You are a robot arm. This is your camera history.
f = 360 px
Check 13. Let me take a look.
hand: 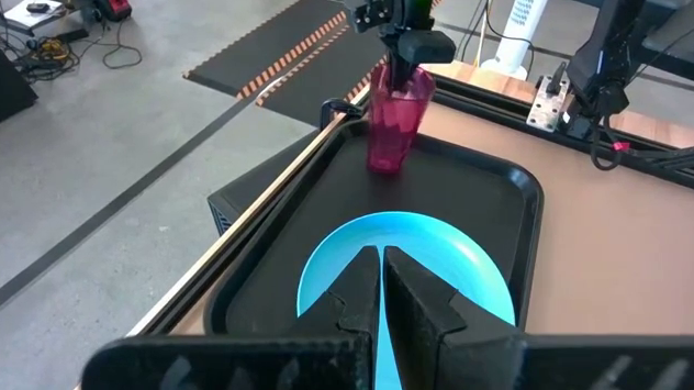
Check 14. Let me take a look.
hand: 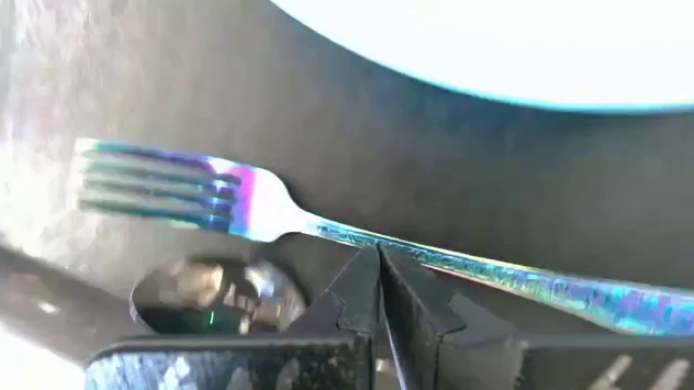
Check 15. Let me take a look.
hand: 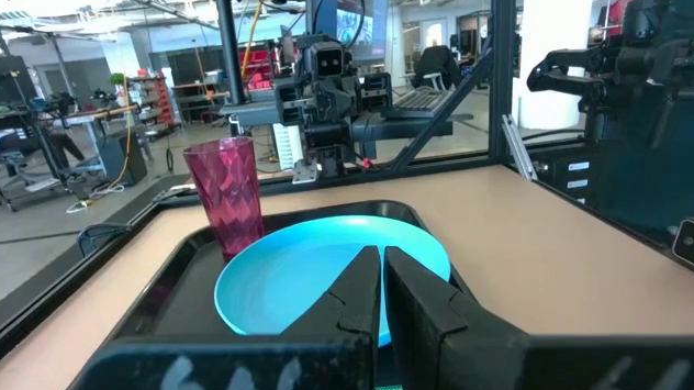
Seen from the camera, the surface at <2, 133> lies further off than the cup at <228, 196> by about 3.30 metres.
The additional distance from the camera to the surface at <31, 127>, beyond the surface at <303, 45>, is 3.28 metres.
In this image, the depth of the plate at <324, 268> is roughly 0.43 metres.
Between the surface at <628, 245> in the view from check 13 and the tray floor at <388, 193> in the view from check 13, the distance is 0.36 metres.
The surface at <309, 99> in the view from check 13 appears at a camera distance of 2.19 metres.
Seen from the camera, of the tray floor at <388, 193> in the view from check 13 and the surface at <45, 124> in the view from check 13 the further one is the surface at <45, 124> in the view from check 13.
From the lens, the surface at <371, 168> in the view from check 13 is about 0.60 metres away.
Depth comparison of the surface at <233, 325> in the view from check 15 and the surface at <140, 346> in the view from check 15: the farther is the surface at <233, 325> in the view from check 15.
